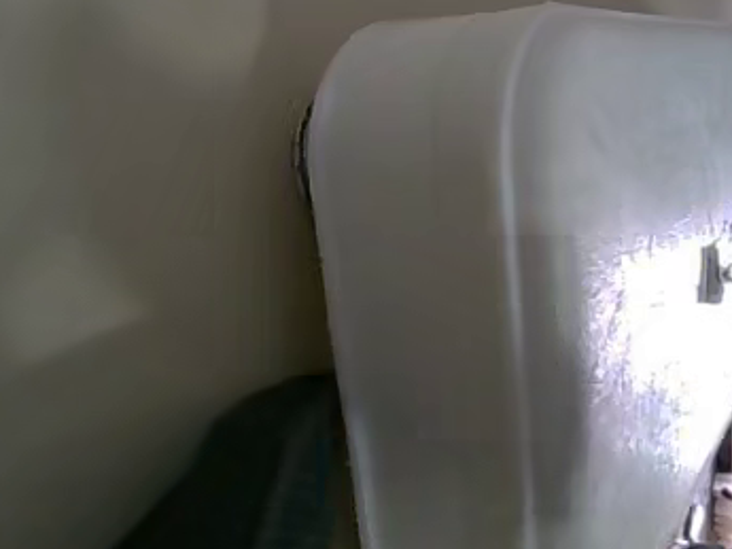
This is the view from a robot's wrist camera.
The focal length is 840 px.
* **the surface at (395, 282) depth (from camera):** 86 mm
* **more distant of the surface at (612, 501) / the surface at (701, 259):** the surface at (701, 259)
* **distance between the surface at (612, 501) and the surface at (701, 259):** 51 mm
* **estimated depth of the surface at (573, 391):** 84 mm
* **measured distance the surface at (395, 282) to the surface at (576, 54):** 29 mm
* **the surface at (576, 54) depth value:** 82 mm
